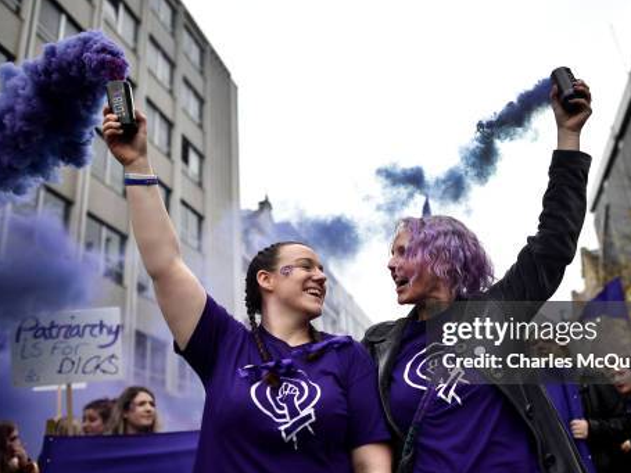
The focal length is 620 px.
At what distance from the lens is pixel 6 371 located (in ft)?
34.8

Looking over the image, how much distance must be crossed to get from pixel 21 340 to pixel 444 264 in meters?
5.93

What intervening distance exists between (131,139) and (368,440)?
1.20 metres

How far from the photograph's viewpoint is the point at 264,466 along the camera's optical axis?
5.51ft

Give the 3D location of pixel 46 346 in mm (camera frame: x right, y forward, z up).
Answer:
(-2834, 6677, -1159)

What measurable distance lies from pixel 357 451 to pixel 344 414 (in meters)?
0.12

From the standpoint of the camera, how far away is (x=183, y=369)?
55.6 ft

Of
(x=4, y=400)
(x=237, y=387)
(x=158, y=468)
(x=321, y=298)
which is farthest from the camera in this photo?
(x=4, y=400)

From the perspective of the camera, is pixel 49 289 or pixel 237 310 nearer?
pixel 49 289

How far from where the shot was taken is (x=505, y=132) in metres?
3.48

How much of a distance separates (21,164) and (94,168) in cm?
704

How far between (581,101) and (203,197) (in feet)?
58.6

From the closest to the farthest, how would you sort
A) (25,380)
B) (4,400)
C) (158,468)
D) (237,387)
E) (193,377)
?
(237,387) → (158,468) → (25,380) → (4,400) → (193,377)

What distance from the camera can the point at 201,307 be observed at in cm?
192

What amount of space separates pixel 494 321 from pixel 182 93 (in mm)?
18698

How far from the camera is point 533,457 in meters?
1.79

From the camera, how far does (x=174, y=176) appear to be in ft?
59.0

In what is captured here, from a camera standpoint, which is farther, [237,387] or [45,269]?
[45,269]

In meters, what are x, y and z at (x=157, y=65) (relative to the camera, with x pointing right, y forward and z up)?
(-4.64, 18.60, 5.02)

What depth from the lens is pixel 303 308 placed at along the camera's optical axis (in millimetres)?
2187

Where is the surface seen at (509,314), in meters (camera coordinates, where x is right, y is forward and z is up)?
(0.65, 2.04, -0.26)

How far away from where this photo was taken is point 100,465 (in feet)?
11.3

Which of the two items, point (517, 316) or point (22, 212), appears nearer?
point (517, 316)
